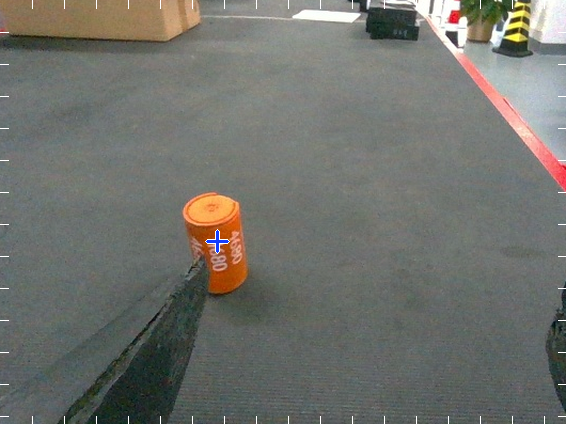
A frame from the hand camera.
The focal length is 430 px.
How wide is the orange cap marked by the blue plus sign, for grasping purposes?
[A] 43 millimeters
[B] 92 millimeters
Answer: [A]
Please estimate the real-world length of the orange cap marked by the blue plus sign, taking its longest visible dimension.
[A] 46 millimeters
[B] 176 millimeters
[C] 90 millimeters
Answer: [C]
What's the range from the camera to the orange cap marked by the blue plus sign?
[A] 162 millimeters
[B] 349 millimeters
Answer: [B]
